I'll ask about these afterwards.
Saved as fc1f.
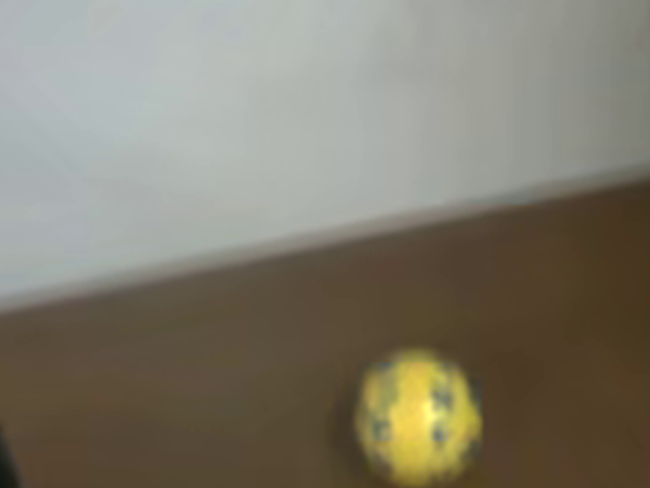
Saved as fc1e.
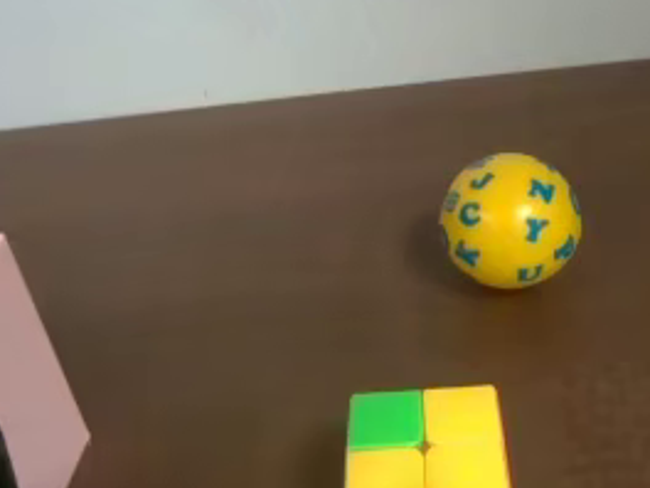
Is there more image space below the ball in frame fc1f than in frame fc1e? No.
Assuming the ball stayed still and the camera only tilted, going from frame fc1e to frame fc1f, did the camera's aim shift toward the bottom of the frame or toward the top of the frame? Toward the top of the frame.
